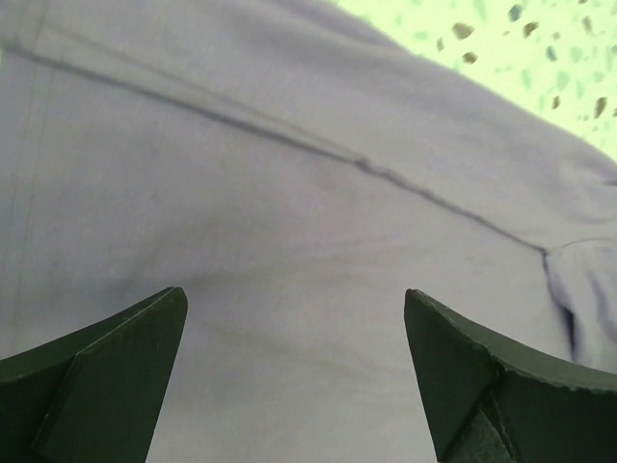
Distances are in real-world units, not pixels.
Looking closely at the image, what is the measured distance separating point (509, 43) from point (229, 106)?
0.248 m

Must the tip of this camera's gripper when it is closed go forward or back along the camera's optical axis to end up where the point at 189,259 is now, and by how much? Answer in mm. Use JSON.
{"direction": "forward", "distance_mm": 58}

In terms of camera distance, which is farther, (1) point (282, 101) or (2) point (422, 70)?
(2) point (422, 70)

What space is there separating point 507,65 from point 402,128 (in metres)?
0.127

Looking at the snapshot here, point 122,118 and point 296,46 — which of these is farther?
point 296,46

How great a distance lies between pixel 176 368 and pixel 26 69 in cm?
16.2

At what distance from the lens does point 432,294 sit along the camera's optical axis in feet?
0.939

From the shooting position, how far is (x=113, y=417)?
9.4 centimetres

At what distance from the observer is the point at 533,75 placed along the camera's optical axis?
1.069ft

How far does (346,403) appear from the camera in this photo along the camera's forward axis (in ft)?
0.847

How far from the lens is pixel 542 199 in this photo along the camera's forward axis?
0.342 m

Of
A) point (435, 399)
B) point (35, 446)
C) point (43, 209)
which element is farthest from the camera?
point (43, 209)

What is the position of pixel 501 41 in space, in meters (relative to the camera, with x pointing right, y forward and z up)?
(0.154, 0.305, 0.158)

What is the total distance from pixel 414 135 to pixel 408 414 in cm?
20.8

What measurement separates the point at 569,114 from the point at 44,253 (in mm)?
427

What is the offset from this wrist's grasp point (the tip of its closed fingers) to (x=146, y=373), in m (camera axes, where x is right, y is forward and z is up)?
(-0.043, -0.036, -0.017)

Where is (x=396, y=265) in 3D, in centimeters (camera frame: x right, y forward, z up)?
(5.9, 26.9, -2.2)

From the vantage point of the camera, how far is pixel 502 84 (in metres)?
0.309

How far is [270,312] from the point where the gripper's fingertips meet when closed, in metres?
0.086

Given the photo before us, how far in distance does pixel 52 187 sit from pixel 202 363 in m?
0.118

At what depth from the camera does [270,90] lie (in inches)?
8.67

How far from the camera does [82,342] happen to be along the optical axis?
0.088m

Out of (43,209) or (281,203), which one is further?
(281,203)

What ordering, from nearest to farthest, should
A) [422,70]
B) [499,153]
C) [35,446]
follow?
[35,446], [422,70], [499,153]

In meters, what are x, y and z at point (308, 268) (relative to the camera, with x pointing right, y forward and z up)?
(-0.004, 0.237, -0.021)

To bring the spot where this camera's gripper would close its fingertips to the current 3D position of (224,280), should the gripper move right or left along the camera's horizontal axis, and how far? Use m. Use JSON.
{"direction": "left", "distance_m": 0.044}

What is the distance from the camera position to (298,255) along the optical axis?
234 mm
